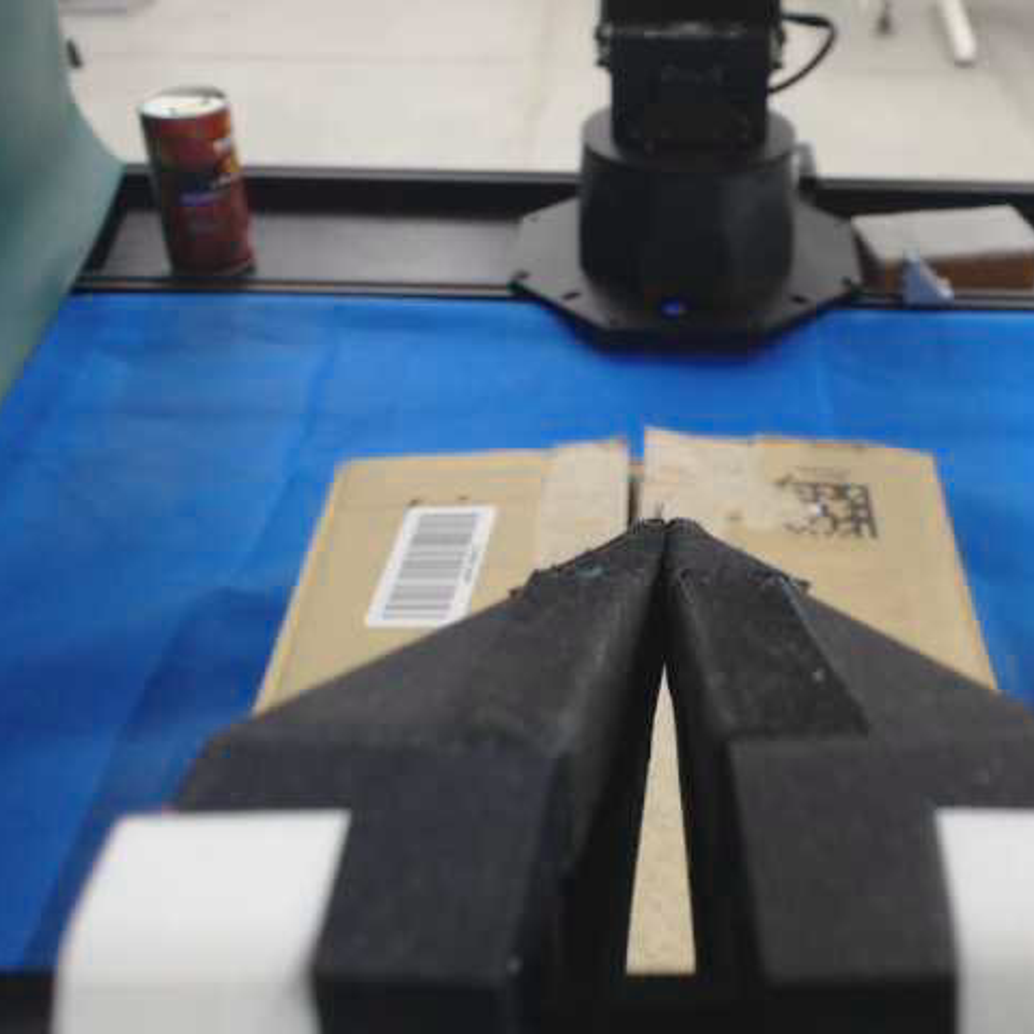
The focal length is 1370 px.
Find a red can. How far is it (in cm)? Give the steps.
Position in the image: (194, 147)
Edge pixels: (179, 89), (216, 277)
Apparent size = √((216 − 179)² + (277 − 89)²) = 192 px
True size ≈ 10.5 cm
Distance = focal length × true size ÷ apparent size = 1370 × 10.5 ÷ 192 = 74.9 cm
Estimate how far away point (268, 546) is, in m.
0.57
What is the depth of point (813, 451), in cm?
46.3
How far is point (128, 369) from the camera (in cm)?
69.1
